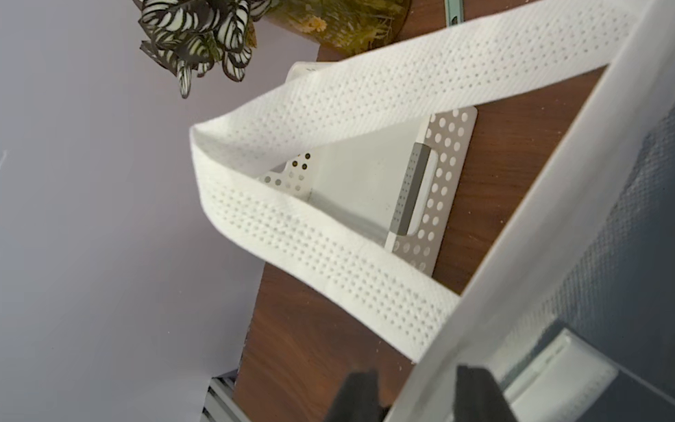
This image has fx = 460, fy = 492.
Depth check: which is nearer the camera, the spot at (x=4, y=126) or the spot at (x=269, y=327)?
a) the spot at (x=269, y=327)
b) the spot at (x=4, y=126)
b

So how far away from us is the spot at (x=132, y=64) in this picture?
a) 25.9 centimetres
b) 64.9 centimetres
c) 41.0 centimetres
d) 102.8 centimetres
b

How much distance separates the camera from the spot at (x=129, y=139)?
a) 150.1 centimetres
b) 100.3 centimetres
c) 67.0 centimetres
c

what depth is the spot at (x=57, y=96) at
a) 27.4 centimetres
b) 40.9 centimetres
c) 61.0 centimetres
c

